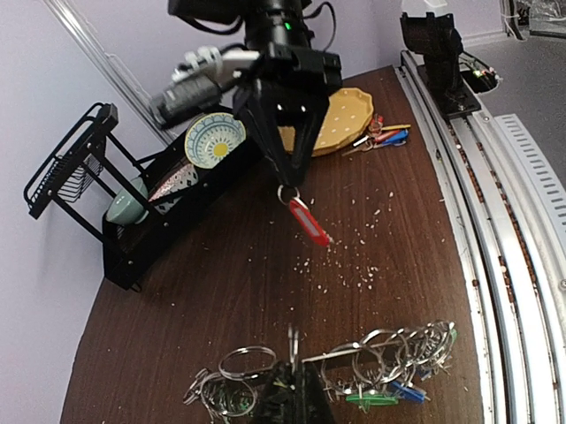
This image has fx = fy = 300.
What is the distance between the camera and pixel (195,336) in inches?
14.9

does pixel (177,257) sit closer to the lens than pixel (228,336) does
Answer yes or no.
No

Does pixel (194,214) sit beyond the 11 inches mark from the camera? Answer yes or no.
Yes

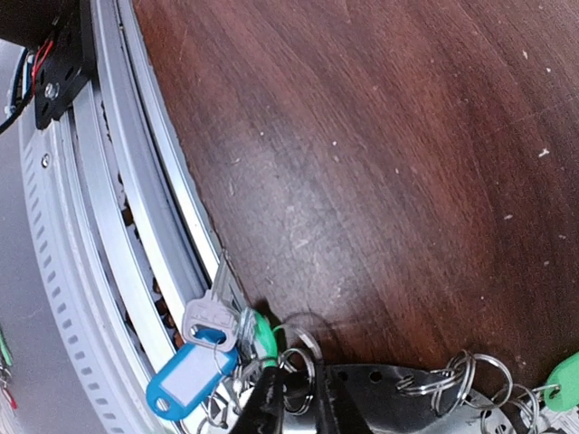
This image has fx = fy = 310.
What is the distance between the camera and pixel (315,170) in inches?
4.0

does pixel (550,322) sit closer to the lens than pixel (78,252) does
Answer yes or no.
Yes

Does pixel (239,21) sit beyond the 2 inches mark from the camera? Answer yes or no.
Yes

